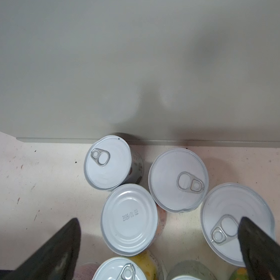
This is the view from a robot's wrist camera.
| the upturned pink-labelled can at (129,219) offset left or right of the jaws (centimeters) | left 3.1 |
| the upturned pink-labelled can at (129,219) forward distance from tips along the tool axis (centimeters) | 7.8 |
